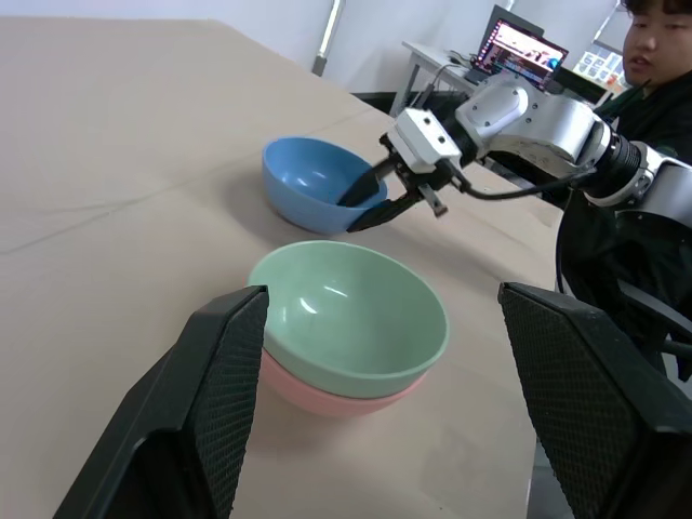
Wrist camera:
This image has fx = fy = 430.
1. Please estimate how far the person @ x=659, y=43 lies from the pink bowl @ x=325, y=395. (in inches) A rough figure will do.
40 inches
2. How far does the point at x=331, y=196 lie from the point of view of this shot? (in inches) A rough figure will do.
19 inches
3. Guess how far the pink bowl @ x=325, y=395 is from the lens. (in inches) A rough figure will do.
9 inches
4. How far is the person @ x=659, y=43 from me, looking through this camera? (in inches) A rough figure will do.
33 inches
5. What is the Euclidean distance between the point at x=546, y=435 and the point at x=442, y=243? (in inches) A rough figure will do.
17 inches
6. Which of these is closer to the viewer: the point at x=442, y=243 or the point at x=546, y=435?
The point at x=546, y=435
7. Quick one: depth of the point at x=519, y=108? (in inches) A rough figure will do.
15 inches
